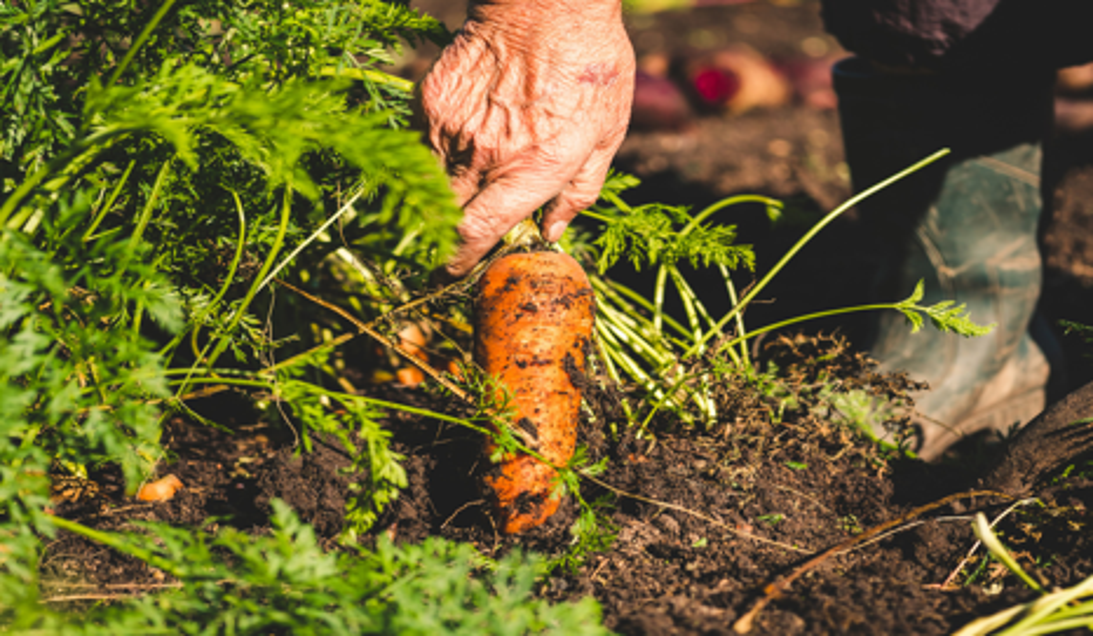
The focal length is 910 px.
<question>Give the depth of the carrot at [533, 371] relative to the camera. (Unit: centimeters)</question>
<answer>approximately 44.2 centimetres</answer>
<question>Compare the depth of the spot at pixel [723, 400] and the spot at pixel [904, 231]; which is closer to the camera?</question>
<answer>the spot at pixel [723, 400]</answer>
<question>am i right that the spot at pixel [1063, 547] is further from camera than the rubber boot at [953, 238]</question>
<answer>no</answer>
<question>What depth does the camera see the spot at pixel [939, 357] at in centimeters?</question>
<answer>approximately 60.5 centimetres</answer>
